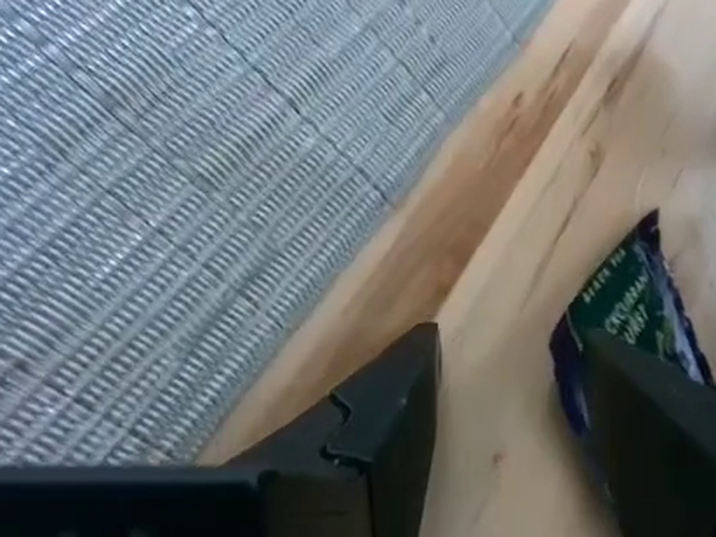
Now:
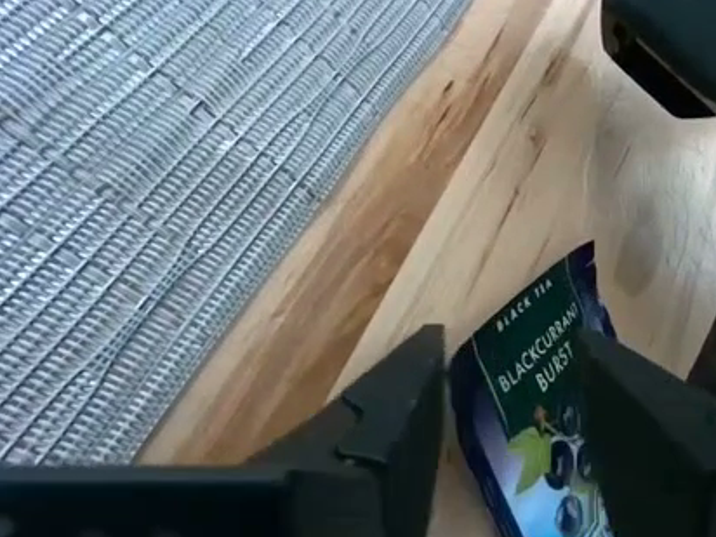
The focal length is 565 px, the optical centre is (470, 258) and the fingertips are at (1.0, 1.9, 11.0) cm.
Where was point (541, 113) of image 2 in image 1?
[601, 130]
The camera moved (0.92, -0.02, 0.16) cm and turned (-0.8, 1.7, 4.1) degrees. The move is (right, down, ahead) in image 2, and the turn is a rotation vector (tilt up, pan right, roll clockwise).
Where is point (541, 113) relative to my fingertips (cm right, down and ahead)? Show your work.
Match in image 1: (601, 130)
Lens distortion: small
Without the rotation = (601, 130) rotated by (0.8, -1.7, -4.1) degrees = (574, 114)
Disparity in x = 574 - 541 = 33 px
Pixels from centre = 574 - 470 = 104 px
Depth = (focal length * move right - pixels from centre * move ahead) / disparity = (565 * 0.92 - 104 * 0.16) / 33 = (519.8 - 16.64) / 33 = 503.16 / 33 = 15.2 cm
Right of the camera = (x - centre x) * depth / focal length = (541 - 470) * 15.2 / 565 = 1.9 cm
Down from the camera = (y - centre y) * depth / focal length = (113 - 258) * 15.2 / 565 = -3.9 cm
From the fingertips = (right, down, depth) - fingertips = (1.9, -3.9, 15.2) - (1.0, 1.9, 11.0) = (0.9, -5.8, 4.2) cm
Between the fingers? no
